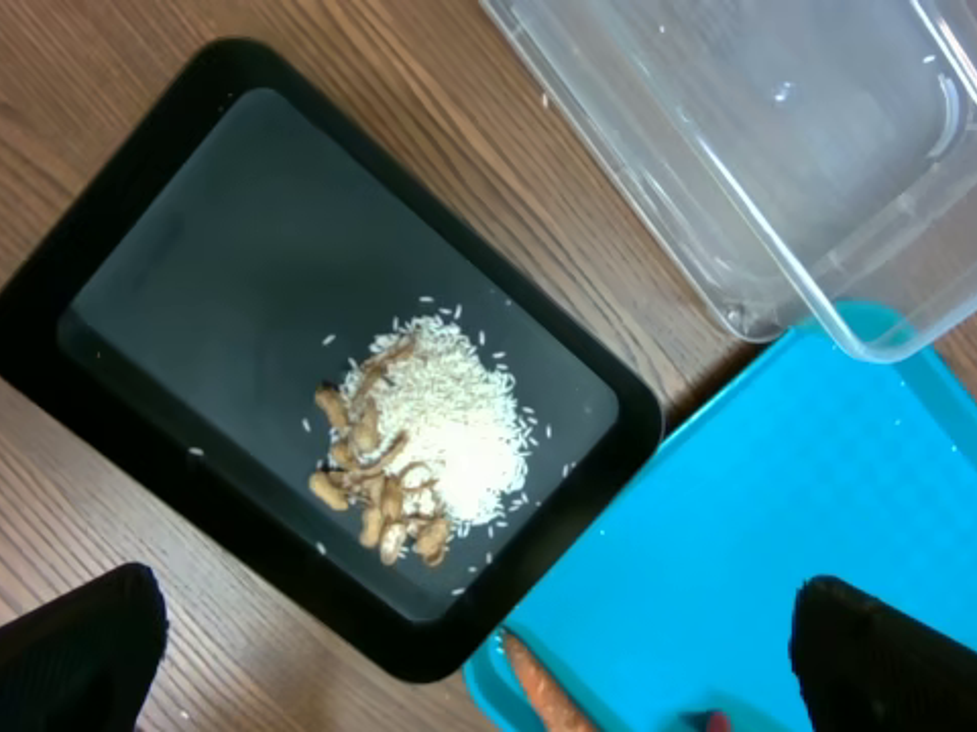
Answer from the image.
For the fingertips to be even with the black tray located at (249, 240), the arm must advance 25 centimetres.
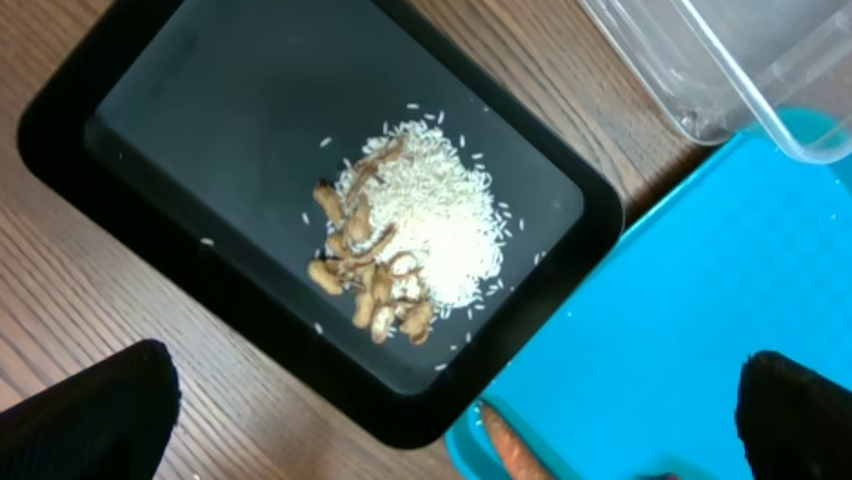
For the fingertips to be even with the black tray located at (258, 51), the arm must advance 25 centimetres.
